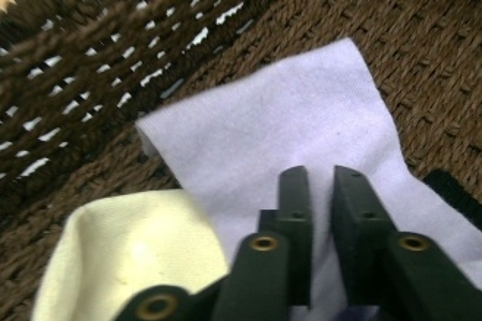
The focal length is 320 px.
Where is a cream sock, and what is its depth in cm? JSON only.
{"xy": [122, 257], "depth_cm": 11.5}
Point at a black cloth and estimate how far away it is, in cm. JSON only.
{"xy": [479, 216], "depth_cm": 12.5}
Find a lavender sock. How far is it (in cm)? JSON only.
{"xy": [298, 125], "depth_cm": 10.5}
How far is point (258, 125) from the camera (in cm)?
10.3
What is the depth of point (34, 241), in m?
0.13
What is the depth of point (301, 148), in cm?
10.6
